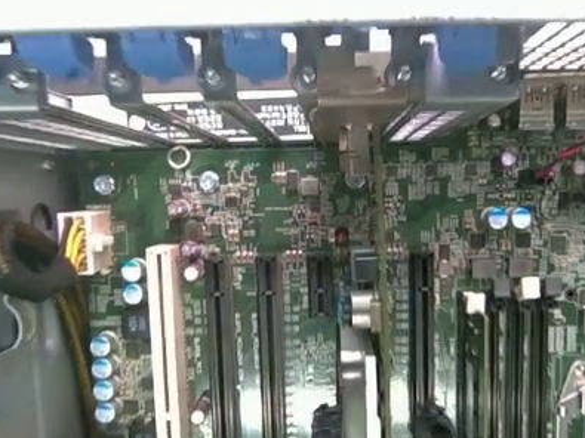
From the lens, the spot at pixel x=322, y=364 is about 0.239 meters away.
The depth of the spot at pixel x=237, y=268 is 0.239 meters.
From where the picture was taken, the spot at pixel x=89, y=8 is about 0.087 meters away.
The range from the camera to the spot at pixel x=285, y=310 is 0.238 meters.
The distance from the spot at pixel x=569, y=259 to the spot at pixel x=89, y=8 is 0.206 meters.
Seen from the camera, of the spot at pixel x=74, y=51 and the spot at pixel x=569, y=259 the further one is the spot at pixel x=569, y=259.
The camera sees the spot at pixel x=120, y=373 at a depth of 0.243 meters.
